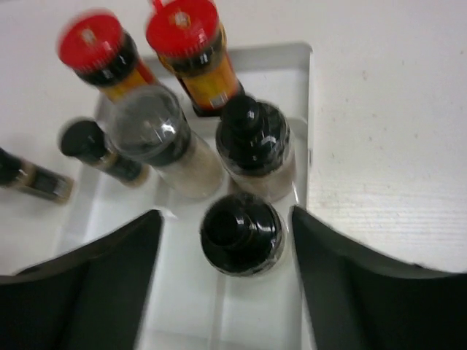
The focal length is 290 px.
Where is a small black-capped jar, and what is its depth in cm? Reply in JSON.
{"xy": [82, 138], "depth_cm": 25.9}
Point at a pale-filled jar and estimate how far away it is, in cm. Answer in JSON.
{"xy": [149, 130], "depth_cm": 21.1}
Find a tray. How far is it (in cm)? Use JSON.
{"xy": [200, 309], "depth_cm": 28.9}
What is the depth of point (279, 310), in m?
0.274
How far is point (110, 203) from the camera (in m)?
0.356
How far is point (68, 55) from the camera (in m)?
0.261
